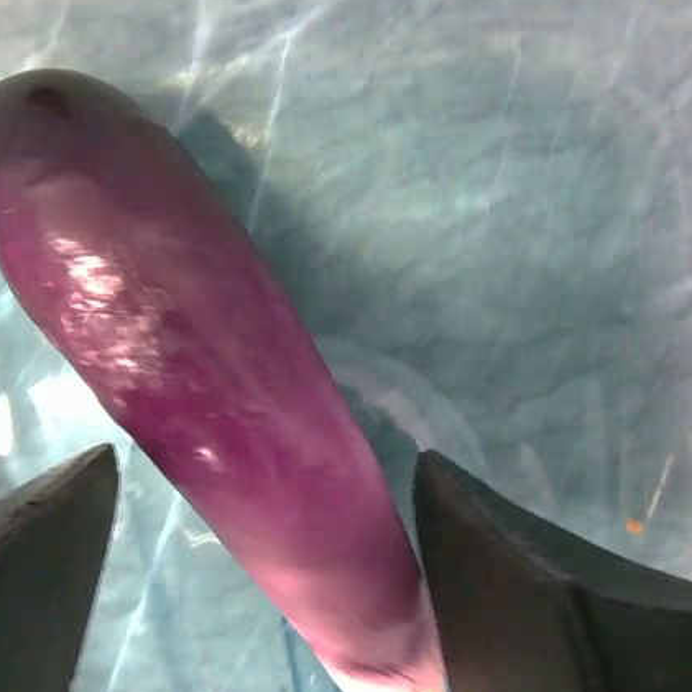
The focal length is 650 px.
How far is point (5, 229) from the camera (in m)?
0.115
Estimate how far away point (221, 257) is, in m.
0.117
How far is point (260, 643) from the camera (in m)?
0.192
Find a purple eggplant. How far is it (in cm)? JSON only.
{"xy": [112, 237], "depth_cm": 11.1}
